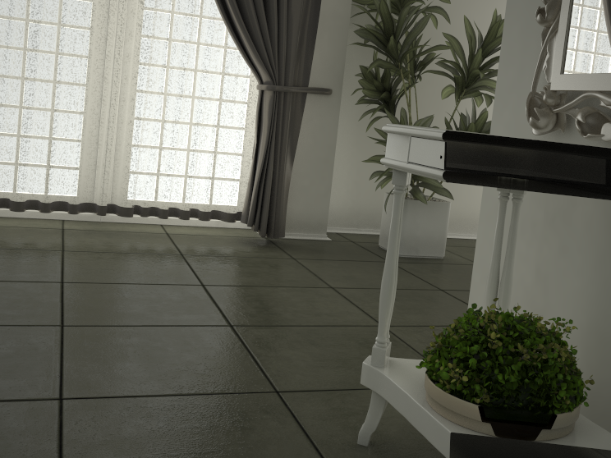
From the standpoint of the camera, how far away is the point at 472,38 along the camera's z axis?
14.6 feet

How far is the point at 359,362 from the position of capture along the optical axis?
2458 millimetres

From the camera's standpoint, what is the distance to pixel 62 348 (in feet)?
7.58

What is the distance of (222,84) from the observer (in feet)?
14.0

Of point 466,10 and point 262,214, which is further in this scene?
point 466,10

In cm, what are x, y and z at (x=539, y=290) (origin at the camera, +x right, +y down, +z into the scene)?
(65, 17, 200)

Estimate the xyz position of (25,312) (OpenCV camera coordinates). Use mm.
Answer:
(-989, 292, 2629)

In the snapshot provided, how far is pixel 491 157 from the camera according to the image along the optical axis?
1.69 metres

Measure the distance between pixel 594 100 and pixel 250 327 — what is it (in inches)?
58.0

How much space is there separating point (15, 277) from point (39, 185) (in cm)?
118

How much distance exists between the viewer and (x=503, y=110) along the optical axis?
86.3 inches

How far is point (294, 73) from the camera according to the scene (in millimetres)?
4229

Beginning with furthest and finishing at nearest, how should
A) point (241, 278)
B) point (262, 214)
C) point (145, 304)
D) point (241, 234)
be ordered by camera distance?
point (241, 234) > point (262, 214) > point (241, 278) > point (145, 304)

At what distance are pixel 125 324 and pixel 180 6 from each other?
2257 millimetres

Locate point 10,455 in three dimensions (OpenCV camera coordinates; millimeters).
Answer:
(-641, 490, 1640)

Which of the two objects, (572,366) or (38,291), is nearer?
(572,366)

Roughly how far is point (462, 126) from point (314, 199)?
104cm

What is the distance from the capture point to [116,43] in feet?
13.2

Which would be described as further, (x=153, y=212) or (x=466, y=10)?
(x=466, y=10)

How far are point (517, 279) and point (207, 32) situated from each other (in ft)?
8.93

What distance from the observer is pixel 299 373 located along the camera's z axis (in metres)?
2.30

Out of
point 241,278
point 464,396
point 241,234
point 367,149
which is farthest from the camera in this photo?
point 367,149

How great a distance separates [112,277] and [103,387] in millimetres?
1250
